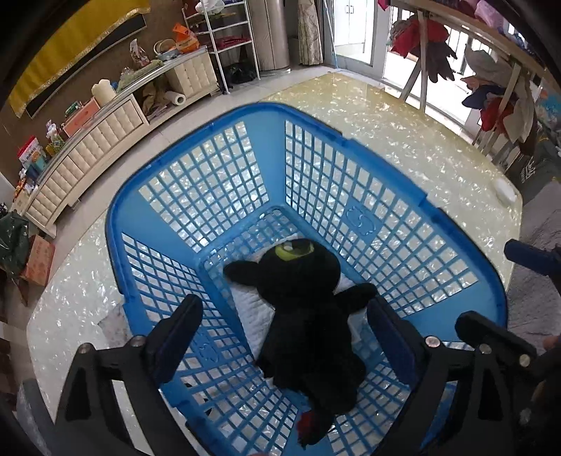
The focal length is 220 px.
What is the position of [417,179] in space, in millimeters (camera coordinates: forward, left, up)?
(271, -203, 83)

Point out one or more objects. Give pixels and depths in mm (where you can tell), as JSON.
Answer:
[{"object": "white soft cloth", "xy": [251, 305], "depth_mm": 177}, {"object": "blue lattice basket", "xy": [217, 147], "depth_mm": 173}, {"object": "black plush toy", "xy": [301, 315]}]

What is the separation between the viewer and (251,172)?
214 mm

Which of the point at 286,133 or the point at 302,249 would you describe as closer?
the point at 302,249

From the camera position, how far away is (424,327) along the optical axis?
5.58 inches

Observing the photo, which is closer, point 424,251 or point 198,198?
point 424,251

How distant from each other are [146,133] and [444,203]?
61.61 inches

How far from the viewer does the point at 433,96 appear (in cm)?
112.3

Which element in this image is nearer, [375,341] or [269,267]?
[269,267]

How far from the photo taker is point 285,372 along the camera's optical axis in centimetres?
11.3

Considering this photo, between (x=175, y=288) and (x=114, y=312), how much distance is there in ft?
0.52

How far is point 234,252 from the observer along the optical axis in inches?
9.48

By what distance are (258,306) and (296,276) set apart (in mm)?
65

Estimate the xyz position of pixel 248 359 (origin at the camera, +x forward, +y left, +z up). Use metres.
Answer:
(0.171, 0.032, -0.113)

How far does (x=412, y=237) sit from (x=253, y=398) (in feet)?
0.53

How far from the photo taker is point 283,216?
258 millimetres

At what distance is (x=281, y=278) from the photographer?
12.8 cm

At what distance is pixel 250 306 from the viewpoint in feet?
0.58
